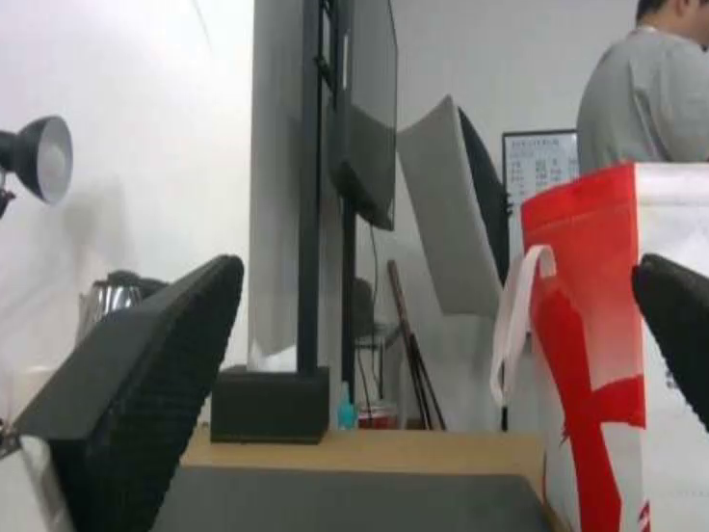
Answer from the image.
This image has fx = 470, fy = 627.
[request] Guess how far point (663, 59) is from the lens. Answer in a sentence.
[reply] From where the picture was taken, point (663, 59) is about 98.4cm away.
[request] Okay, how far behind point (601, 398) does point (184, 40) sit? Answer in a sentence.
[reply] The range offset of point (184, 40) beyond point (601, 398) is 69.0cm.
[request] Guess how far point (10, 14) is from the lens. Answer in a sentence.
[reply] Point (10, 14) sits 113.9cm from the camera.
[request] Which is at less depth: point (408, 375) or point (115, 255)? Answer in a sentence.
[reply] Of point (408, 375) and point (115, 255), the shallower in depth is point (115, 255).
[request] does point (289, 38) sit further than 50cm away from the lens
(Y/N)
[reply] Y
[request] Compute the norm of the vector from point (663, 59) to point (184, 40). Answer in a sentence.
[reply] Measured point to point, point (663, 59) and point (184, 40) are 106.2cm apart.
